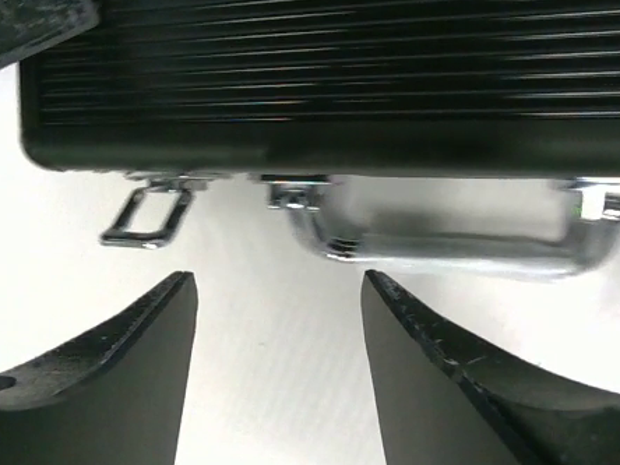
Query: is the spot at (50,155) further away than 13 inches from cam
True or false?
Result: false
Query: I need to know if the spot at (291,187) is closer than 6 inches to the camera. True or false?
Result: false
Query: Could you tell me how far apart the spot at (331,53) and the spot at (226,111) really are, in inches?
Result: 1.4
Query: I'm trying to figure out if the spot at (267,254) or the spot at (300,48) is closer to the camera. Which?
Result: spot at (300,48)
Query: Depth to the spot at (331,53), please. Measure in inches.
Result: 6.2
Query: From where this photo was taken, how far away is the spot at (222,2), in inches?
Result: 6.5
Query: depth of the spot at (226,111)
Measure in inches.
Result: 6.6
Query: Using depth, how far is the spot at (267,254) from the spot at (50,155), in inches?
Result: 3.7
